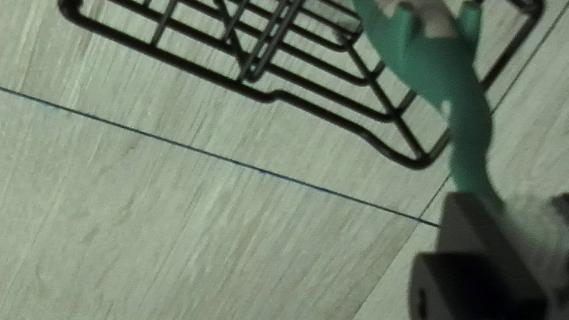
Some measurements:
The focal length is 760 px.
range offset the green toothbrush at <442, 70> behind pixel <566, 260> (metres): 0.058
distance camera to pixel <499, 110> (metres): 0.364
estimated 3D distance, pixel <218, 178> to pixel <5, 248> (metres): 0.104
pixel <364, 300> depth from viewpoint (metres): 0.411
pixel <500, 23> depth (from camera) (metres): 0.340
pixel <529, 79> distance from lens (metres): 0.358
